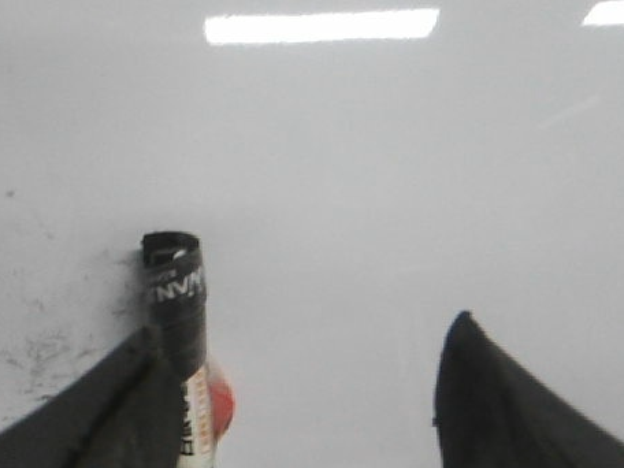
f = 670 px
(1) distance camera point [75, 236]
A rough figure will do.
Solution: 23 cm
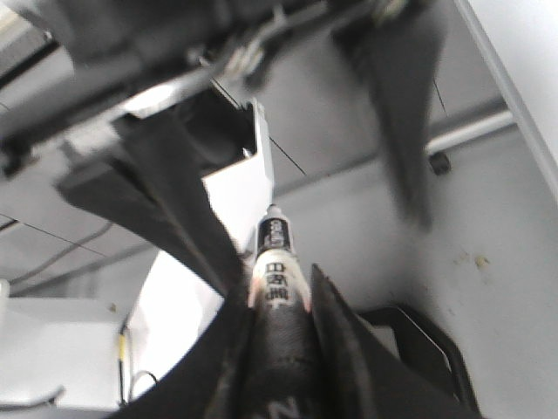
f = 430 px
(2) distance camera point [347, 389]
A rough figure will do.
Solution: 7 cm
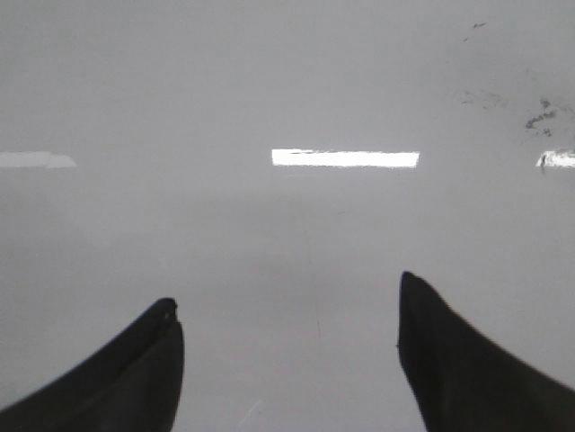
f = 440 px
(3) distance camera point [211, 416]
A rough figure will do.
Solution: 39 cm
